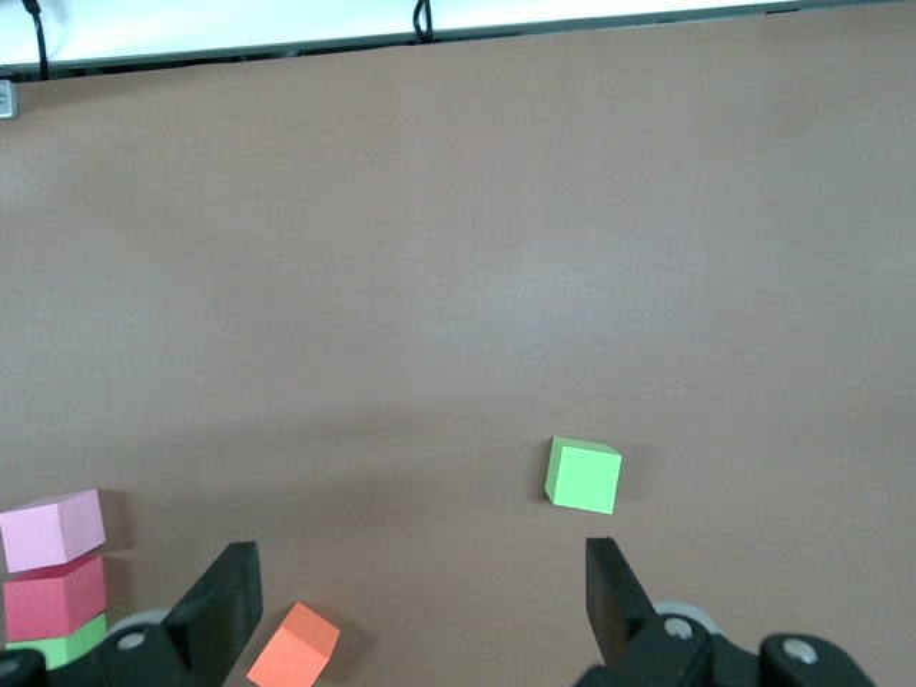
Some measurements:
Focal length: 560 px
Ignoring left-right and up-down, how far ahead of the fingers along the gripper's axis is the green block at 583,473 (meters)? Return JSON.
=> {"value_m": 0.375}
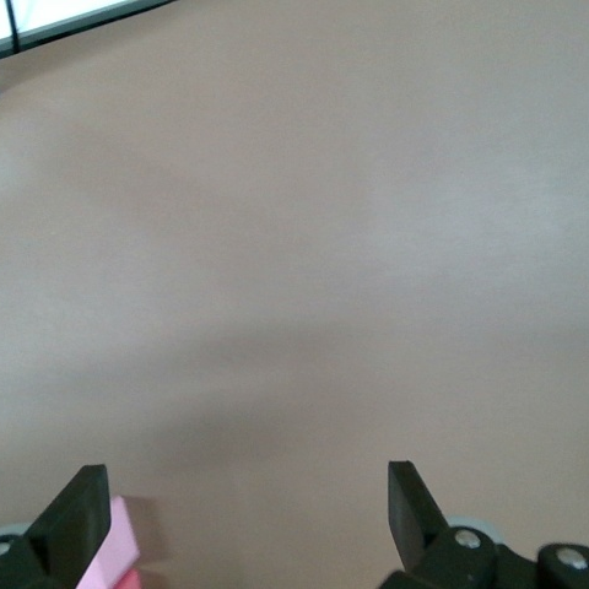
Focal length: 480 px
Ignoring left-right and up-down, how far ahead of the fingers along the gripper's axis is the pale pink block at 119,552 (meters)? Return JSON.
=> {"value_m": 0.259}
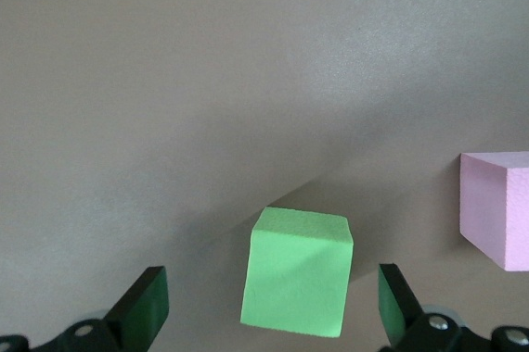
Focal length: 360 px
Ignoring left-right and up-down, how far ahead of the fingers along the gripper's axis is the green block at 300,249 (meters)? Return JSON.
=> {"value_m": 0.044}
